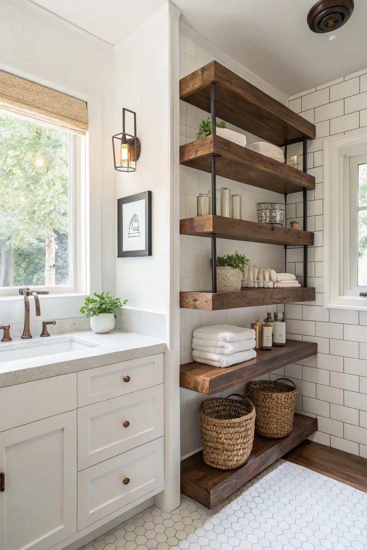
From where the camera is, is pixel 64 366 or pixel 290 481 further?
pixel 290 481

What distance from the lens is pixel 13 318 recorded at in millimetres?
1779

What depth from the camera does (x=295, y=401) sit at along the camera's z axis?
2477 millimetres

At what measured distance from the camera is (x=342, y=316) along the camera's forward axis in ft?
7.95

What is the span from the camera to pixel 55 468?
4.41 ft

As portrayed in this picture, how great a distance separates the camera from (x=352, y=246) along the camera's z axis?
2.48 metres

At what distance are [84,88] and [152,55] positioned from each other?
1.43 feet

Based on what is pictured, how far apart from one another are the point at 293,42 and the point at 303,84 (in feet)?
1.72

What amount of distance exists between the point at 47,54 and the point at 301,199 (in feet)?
6.23

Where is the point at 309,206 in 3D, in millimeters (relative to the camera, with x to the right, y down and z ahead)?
(930, -511, 2615)

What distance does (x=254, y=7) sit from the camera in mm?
1788

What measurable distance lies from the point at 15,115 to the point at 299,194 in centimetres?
196

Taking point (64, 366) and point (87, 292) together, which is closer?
point (64, 366)

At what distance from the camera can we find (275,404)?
2.23 metres

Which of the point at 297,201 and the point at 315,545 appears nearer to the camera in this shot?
the point at 315,545

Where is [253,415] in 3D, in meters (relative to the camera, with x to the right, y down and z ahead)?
(0.38, 0.77, 1.95)

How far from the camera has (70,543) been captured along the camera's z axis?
4.59ft

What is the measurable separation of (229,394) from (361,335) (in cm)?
95

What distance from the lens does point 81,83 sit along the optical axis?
2027mm

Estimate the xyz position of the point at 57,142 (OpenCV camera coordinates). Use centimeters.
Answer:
(-73, -77, 205)

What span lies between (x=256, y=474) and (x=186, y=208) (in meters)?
1.57

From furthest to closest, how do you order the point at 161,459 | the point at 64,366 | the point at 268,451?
the point at 268,451, the point at 161,459, the point at 64,366

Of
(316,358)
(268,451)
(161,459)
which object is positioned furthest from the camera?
(316,358)
